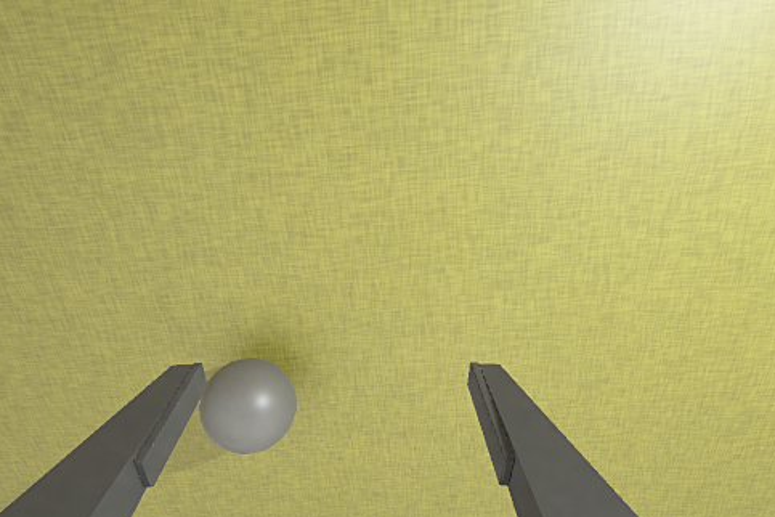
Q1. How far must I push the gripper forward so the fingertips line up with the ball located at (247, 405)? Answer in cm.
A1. 10.6 centimeters.

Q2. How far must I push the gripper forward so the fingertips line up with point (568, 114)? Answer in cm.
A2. 17.8 centimeters.

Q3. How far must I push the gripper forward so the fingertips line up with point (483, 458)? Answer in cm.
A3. 15.2 centimeters.

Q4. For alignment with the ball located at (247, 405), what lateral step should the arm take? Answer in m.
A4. 0.069 meters left.

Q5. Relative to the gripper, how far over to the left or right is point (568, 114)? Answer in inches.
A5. 5.1 inches right.

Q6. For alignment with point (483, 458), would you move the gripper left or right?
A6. Right.

